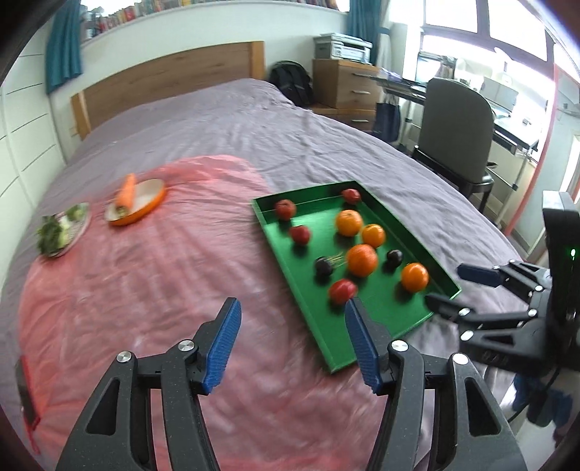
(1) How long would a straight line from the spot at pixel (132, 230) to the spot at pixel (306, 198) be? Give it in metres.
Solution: I'd say 0.357 metres.
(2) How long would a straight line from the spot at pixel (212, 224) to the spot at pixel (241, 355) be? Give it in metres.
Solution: I'd say 0.232 metres.
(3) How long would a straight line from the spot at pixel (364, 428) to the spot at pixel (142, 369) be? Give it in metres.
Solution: I'd say 0.202 metres.
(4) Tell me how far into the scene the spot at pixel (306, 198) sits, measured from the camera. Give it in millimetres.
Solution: About 416 millimetres.
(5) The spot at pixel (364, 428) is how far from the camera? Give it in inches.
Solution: 6.0 inches or so.
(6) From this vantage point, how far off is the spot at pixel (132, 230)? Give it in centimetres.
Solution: I'd say 36.6 centimetres.
